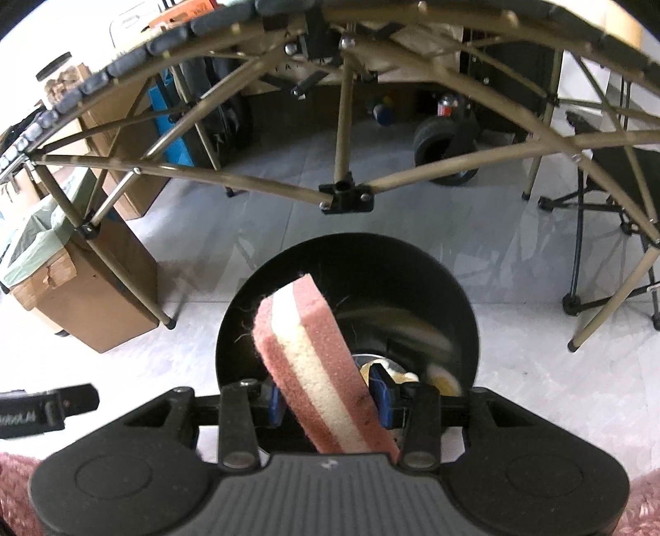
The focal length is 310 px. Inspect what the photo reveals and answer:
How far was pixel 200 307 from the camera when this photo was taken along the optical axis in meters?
0.630

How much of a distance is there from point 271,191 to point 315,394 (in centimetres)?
21.5

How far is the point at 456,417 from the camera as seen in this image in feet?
0.279

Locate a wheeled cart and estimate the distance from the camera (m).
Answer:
[446, 140], 0.630 m

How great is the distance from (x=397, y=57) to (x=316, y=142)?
87.4 cm

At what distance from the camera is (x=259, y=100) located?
1159mm

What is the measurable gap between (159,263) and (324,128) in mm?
719

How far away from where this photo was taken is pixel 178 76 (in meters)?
0.513

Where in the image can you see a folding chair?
(608, 202)

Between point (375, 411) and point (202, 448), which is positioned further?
point (202, 448)

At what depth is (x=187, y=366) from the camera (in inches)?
21.84

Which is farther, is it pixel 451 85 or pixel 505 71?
pixel 505 71

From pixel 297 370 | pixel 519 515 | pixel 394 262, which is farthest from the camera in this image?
pixel 394 262

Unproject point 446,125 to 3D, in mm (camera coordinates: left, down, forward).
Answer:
(-270, -404, 604)

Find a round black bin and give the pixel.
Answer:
(347, 264)

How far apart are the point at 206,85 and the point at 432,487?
825 mm

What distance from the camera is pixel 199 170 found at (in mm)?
257

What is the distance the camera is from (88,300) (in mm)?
470

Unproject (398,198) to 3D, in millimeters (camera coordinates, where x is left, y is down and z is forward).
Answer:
(-166, -245, 723)

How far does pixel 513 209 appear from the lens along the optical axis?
2.157 ft
